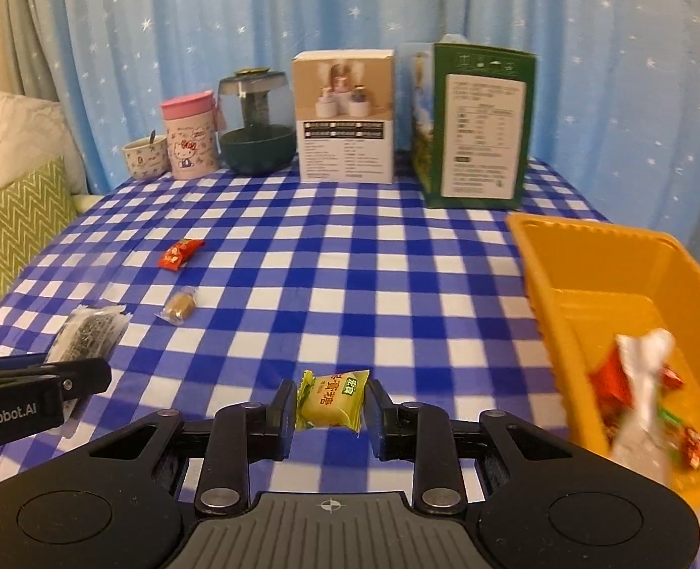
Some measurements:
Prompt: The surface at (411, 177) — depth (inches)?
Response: 21.1in

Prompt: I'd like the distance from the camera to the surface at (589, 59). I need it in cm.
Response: 51.8cm

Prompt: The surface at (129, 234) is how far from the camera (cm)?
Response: 42.3cm

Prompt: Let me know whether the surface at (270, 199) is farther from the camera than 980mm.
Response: No

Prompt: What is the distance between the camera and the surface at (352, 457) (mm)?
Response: 208mm

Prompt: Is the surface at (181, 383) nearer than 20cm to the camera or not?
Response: No

